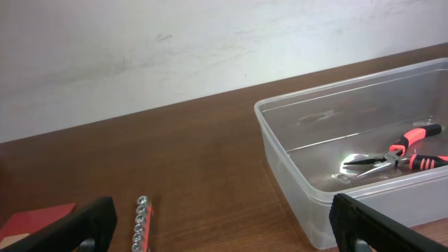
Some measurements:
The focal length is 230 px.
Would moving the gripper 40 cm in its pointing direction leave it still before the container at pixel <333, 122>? no
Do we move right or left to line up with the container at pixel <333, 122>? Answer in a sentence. Horizontally, the container at pixel <333, 122> is offset from the gripper to the right.
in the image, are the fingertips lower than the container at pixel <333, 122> Yes.
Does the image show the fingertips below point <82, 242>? No.
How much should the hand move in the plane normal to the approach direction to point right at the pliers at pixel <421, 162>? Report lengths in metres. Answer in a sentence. In the gripper's frame, pointing the fingers straight at the pliers at pixel <421, 162> calls for a shift of 0.253 m to the right and 0.096 m down.
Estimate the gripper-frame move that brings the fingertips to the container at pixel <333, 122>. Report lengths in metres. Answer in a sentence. The fingertips will meet the container at pixel <333, 122> after a gripper-frame move of 0.172 m to the right, 0.079 m down and 0.254 m forward.
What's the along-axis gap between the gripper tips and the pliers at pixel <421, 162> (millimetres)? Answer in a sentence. For the fingertips to be even with the pliers at pixel <421, 162>, the arm must advance 169 mm.
